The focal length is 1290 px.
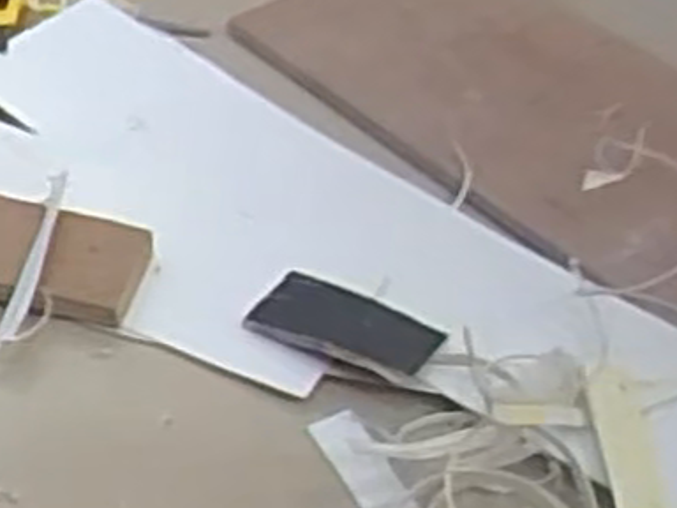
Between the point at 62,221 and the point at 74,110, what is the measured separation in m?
0.121

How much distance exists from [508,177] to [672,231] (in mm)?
108

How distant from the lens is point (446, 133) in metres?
0.865

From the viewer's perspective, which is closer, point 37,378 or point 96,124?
point 37,378

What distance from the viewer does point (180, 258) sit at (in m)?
0.743

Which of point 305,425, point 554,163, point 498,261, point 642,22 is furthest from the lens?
point 642,22

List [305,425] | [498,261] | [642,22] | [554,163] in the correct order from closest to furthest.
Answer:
1. [305,425]
2. [498,261]
3. [554,163]
4. [642,22]

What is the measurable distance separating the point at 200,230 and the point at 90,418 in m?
0.148

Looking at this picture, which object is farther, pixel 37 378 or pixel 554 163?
pixel 554 163

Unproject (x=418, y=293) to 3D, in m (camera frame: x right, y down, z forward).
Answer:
(0.044, 0.023, 0.735)

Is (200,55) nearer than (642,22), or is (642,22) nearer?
(200,55)

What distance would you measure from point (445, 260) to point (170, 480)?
0.216m

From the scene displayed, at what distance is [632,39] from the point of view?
1023 millimetres

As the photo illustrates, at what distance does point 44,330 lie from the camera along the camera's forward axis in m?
0.702

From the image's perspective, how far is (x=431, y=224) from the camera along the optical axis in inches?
31.27

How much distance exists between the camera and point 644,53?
39.61 inches

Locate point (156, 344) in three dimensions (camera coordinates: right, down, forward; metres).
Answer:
(-0.100, 0.050, 0.705)

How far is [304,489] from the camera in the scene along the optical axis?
2.110 feet

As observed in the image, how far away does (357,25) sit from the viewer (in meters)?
0.974

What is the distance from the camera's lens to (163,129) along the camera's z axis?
0.832 metres

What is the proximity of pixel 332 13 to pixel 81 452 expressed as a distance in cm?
45.9

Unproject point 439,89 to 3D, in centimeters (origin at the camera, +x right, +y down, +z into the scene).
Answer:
(6.7, -11.1, 90.2)

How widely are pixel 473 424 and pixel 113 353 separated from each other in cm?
19.8
